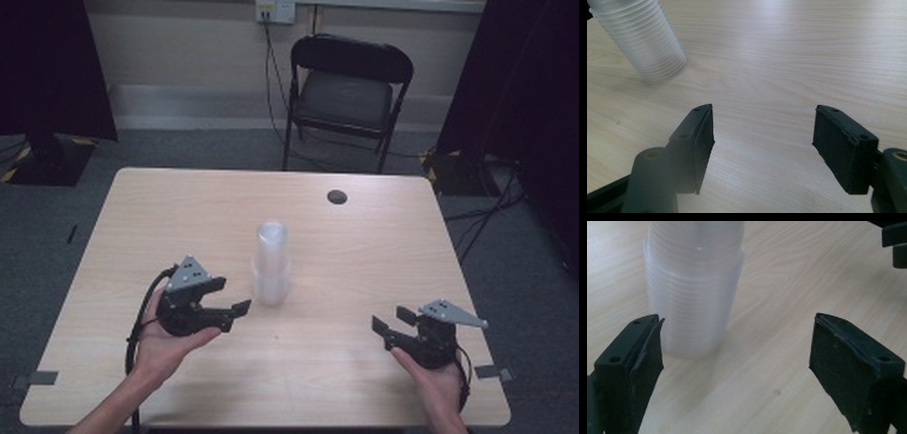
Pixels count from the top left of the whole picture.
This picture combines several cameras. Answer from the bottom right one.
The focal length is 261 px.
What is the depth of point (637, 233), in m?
0.349
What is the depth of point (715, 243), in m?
0.154
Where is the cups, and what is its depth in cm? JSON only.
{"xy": [697, 262], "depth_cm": 16.1}
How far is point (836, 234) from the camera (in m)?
0.417
